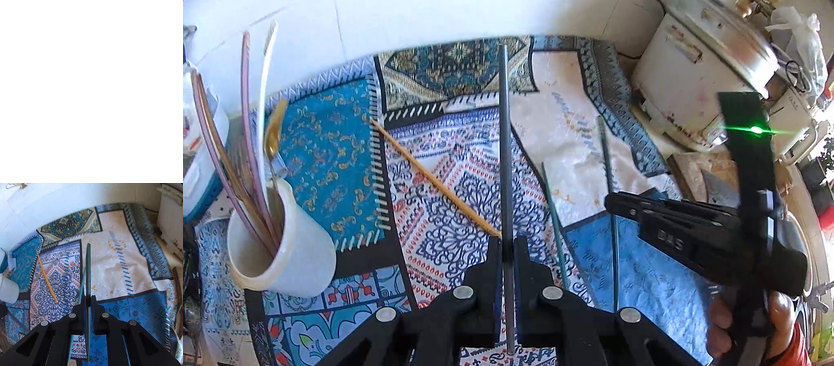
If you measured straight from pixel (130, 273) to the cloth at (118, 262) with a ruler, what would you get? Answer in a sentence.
It comes to 4 centimeters.

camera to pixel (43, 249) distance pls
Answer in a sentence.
It's 29 centimeters away.

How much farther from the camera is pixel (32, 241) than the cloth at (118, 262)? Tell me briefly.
About 11 centimeters.

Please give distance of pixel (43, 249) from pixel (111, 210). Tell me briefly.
Approximately 29 centimeters.

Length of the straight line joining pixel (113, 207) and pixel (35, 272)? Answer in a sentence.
I get 35 centimeters.

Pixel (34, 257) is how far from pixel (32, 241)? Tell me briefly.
10 centimeters or so.

